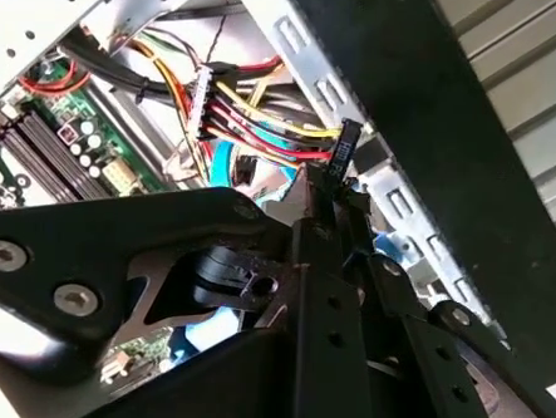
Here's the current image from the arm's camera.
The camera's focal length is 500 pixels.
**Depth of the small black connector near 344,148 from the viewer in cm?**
15 cm.

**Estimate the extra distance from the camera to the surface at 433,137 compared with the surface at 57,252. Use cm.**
9 cm.

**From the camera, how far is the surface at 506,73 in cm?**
32 cm.

